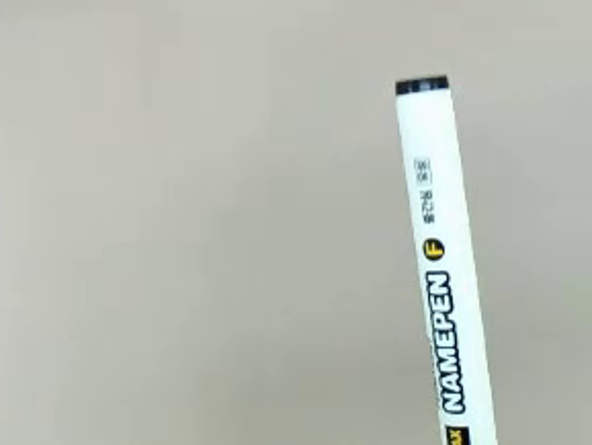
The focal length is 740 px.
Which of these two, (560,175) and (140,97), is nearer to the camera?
(560,175)

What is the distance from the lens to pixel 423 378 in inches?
14.93

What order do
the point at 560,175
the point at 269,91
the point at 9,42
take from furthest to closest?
1. the point at 9,42
2. the point at 269,91
3. the point at 560,175

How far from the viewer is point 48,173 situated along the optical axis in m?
0.413

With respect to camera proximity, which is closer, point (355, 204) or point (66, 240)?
point (355, 204)

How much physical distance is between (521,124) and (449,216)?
0.850 feet

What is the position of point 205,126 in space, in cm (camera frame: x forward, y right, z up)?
(39.2, -4.8, 5.1)

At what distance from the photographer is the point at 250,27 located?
38.3 cm

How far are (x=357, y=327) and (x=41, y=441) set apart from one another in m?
0.212

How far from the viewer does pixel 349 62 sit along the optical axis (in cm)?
37.4

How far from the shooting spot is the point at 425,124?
11.9 centimetres

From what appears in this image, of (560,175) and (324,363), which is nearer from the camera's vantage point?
(560,175)

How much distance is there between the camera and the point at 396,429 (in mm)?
384

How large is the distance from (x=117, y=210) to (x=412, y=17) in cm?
18.7

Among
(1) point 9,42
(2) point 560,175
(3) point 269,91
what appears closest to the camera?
(2) point 560,175

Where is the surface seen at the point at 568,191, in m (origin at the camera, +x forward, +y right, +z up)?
(0.357, 0.136, 0.017)

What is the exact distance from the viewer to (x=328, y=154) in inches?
14.95

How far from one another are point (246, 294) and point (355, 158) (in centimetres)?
9.1

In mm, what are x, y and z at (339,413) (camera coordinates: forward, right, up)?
(390, 22, -102)

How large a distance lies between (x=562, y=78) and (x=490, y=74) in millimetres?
36

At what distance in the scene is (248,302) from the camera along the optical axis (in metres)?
0.395

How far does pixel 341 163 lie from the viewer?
379 mm

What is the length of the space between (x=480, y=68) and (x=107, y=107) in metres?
0.200
